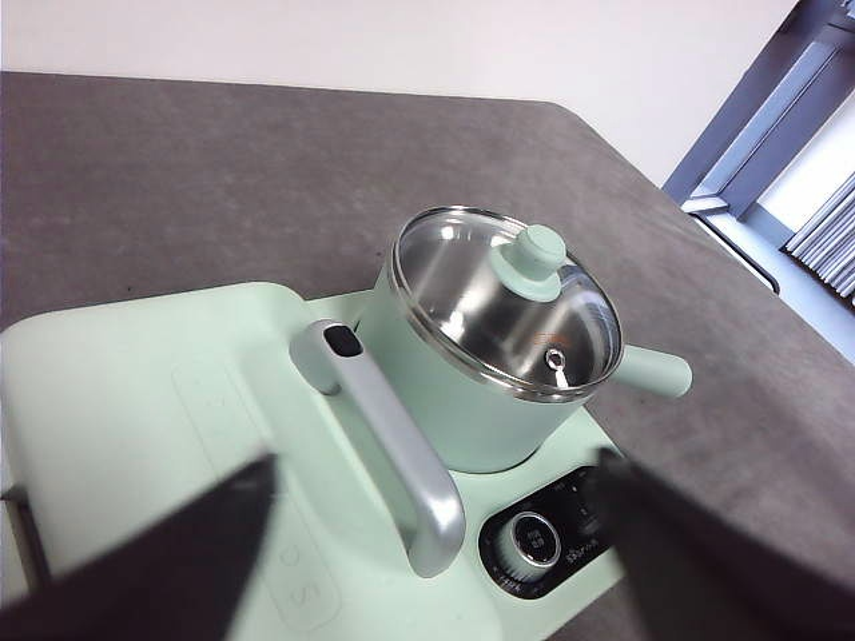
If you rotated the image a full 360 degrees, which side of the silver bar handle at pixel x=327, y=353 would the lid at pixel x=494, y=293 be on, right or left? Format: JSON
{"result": "right"}
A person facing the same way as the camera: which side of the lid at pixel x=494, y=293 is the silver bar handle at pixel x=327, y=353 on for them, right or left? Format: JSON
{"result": "left"}
